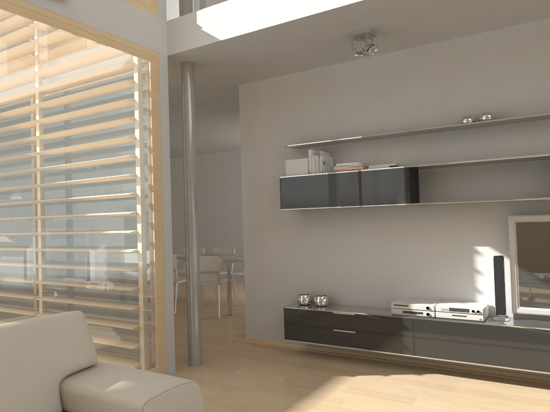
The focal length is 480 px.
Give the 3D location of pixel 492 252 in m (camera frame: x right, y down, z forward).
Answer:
(1.70, 0.36, 3.73)

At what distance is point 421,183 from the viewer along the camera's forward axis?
4024 mm

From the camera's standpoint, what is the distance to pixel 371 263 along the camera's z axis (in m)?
4.25

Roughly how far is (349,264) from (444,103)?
1618 mm

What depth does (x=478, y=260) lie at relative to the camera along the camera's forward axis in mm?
3788

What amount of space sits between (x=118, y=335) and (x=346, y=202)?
209cm

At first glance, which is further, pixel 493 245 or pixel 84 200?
pixel 493 245

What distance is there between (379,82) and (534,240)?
5.96ft

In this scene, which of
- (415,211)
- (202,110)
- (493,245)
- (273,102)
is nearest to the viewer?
(493,245)

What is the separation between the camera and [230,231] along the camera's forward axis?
9840mm

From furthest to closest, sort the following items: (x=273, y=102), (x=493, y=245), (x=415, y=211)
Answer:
(x=273, y=102) > (x=415, y=211) > (x=493, y=245)

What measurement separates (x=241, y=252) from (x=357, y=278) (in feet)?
18.2

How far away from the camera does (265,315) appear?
4.84 metres

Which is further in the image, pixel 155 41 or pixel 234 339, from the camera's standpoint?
pixel 234 339

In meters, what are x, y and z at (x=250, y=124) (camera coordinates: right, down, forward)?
(-0.25, -0.85, 4.96)

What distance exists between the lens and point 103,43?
139 inches

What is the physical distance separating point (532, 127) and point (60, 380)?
3.52 metres

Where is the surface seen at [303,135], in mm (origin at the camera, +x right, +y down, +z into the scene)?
(274, -686, 4629)

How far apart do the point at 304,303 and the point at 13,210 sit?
2.55 metres

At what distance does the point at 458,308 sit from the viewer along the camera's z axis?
3610 millimetres

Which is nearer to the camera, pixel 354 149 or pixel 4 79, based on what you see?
pixel 4 79

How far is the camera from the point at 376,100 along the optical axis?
4242mm

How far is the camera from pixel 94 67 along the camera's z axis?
3448mm
